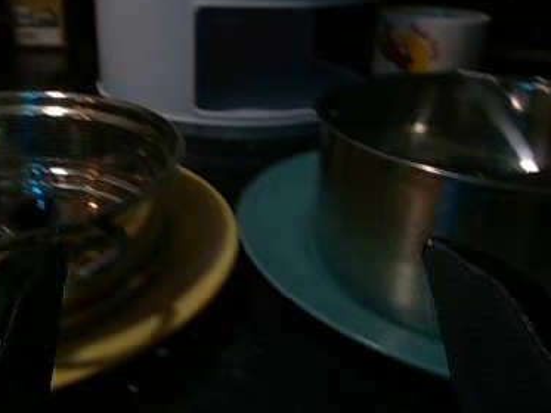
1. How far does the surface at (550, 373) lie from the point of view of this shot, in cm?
Approximately 7.9 centimeters.
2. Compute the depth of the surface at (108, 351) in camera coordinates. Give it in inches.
It's about 7.6 inches away.
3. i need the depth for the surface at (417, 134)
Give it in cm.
Estimated at 30.9 centimeters.
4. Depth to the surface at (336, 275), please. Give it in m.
0.261 meters from the camera.
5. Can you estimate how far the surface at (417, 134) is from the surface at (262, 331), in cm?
Approximately 13.4 centimeters.
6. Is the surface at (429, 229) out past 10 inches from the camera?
Nope
